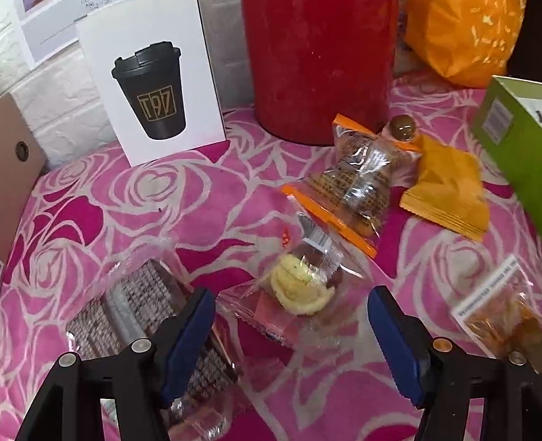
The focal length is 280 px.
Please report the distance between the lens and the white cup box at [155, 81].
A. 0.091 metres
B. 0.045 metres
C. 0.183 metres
C.
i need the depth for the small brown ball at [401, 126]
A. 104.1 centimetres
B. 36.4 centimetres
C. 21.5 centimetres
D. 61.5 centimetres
C.
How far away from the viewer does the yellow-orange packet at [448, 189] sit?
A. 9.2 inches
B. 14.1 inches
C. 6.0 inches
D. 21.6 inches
C.
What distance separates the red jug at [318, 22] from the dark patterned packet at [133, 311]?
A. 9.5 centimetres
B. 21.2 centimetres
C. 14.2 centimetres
B.
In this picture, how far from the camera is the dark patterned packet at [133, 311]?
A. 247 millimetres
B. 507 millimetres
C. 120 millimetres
C.
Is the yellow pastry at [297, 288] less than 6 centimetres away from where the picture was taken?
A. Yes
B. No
B.
